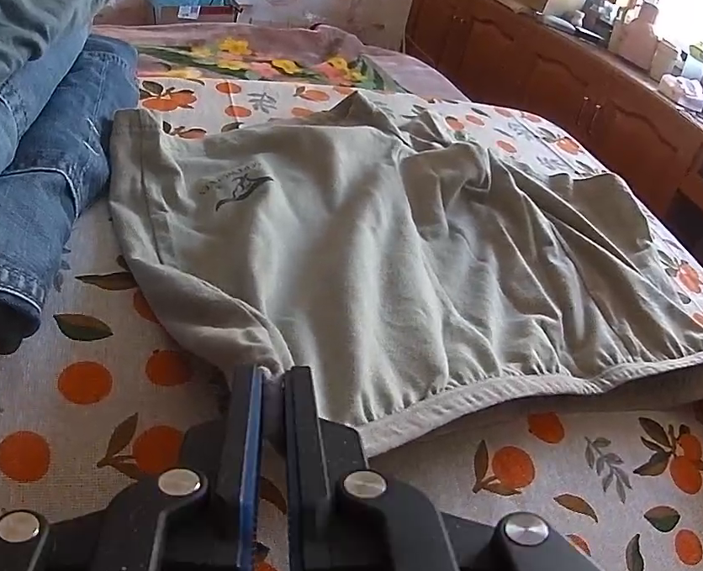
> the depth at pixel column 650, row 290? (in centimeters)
Roughly 30 centimeters
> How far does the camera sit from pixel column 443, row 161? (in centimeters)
Roughly 32 centimeters
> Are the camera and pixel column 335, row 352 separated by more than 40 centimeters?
No
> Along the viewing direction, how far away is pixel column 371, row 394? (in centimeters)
Roughly 18 centimeters
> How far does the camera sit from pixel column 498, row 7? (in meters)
Roughly 1.73 meters
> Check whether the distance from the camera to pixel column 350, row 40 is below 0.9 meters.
No
